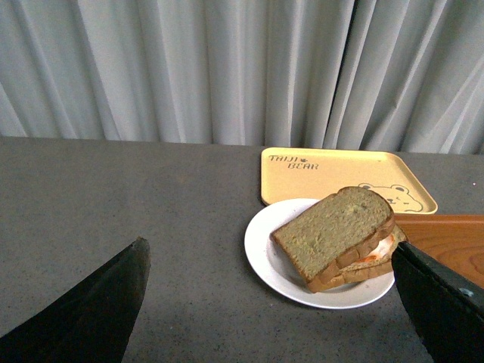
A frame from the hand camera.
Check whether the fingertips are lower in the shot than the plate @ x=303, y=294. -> No.
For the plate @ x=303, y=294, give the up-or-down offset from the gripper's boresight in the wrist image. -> In the wrist camera image, the vertical offset of the plate @ x=303, y=294 from the gripper's pointing line is 0.210m down.
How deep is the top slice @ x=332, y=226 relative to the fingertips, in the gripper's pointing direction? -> Only counting the approach direction, the top slice @ x=332, y=226 is forward of the fingertip plane by 0.227m.
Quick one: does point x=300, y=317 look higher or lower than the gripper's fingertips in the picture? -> In the picture, point x=300, y=317 appears lower than the gripper's fingertips.
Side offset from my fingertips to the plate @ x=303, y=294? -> Taken left-right from the claw, the plate @ x=303, y=294 is located 0.062m to the right.
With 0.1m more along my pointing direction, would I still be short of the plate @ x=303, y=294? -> yes
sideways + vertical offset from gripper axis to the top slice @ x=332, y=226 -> The sideways and vertical offset from the gripper's axis to the top slice @ x=332, y=226 is 0.106m to the right and 0.166m down.
